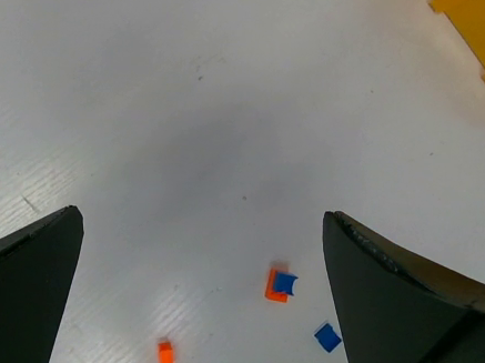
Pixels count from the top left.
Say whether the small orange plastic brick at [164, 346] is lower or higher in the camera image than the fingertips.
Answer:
In the camera image, the small orange plastic brick at [164, 346] appears lower than the fingertips.
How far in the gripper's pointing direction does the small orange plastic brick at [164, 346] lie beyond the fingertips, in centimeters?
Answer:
Approx. 2.0cm.
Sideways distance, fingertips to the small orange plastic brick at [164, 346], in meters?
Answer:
Estimate: 0.035m to the left.
